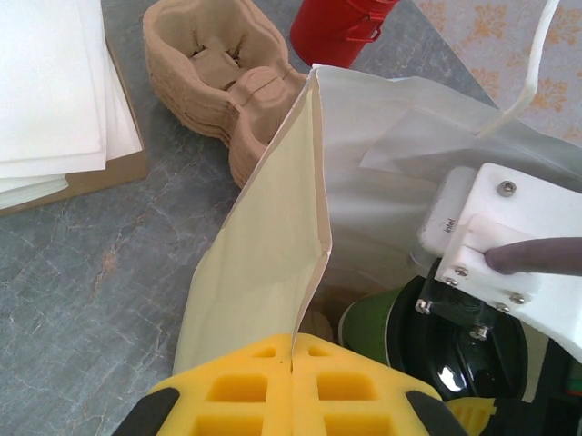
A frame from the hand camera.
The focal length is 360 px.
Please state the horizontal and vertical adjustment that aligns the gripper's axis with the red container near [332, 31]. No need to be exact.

Go 4 centimetres to the right and 9 centimetres up.

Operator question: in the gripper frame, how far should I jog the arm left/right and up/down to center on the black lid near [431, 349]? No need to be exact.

The alignment correction needed for the black lid near [431, 349] in the gripper's frame is 8 centimetres to the right and 7 centimetres down.

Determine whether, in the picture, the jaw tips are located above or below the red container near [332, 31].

In the picture, the jaw tips are below the red container near [332, 31].

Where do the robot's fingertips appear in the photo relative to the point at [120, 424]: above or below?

In the photo, the robot's fingertips are above the point at [120, 424].

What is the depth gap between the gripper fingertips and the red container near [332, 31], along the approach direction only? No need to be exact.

The red container near [332, 31] is 37 centimetres ahead.

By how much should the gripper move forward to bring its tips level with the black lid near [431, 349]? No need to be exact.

7 centimetres or so.

